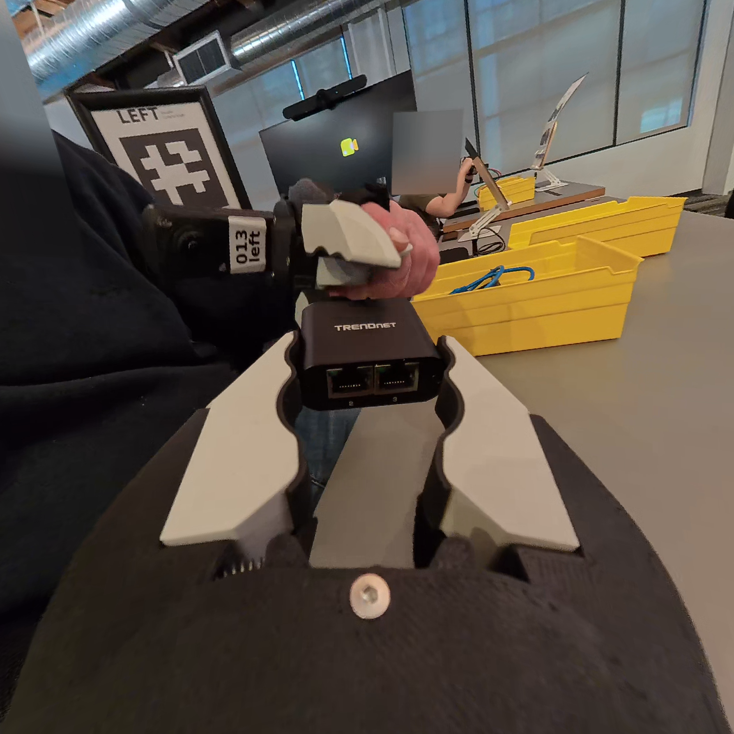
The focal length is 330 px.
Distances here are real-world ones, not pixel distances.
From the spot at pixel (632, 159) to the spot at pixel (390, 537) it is five thousand five hundred twenty millimetres.
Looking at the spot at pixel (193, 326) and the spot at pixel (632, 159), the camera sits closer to the spot at pixel (193, 326).
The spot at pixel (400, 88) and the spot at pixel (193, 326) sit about three thousand eight hundred four millimetres from each other.
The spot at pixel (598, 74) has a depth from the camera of three thousand seven hundred fifty-seven millimetres.
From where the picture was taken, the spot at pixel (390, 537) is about two hundred sixty-five millimetres away.
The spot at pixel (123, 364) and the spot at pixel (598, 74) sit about five thousand five hundred fifty-two millimetres from each other.
